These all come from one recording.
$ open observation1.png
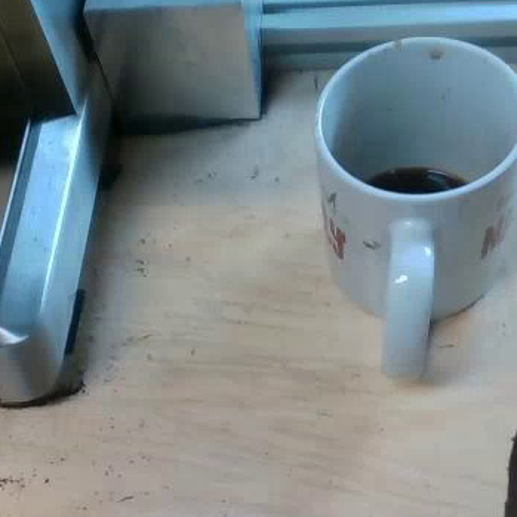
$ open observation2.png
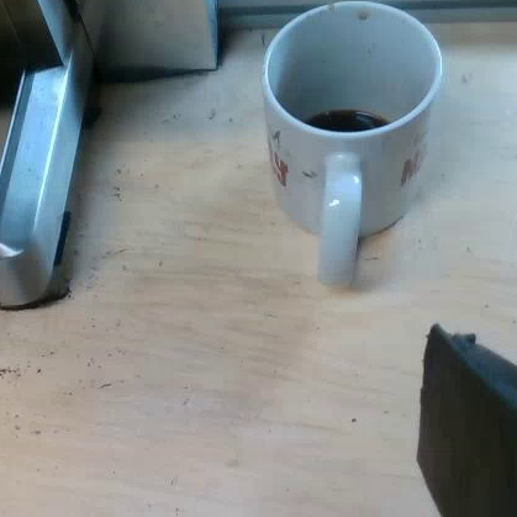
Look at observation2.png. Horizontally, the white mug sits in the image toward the right.
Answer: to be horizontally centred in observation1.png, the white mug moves left.
